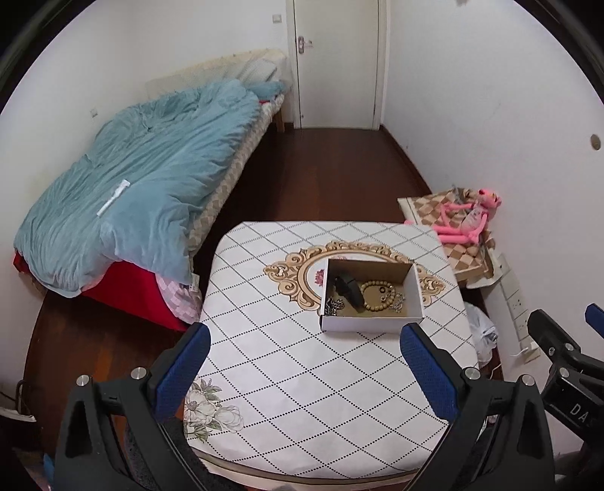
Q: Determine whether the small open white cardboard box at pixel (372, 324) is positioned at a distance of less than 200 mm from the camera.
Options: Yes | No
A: No
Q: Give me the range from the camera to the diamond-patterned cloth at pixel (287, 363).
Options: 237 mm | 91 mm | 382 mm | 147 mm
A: 382 mm
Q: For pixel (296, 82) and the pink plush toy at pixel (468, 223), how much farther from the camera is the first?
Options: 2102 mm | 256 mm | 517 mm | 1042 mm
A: 1042 mm
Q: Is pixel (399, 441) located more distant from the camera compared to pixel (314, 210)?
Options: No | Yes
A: No
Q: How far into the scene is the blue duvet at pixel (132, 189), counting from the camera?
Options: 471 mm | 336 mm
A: 471 mm
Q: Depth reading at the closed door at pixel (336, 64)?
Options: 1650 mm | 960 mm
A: 1650 mm
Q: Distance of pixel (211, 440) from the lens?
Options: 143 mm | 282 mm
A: 282 mm
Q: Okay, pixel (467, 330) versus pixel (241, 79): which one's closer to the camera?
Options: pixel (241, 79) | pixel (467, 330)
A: pixel (467, 330)
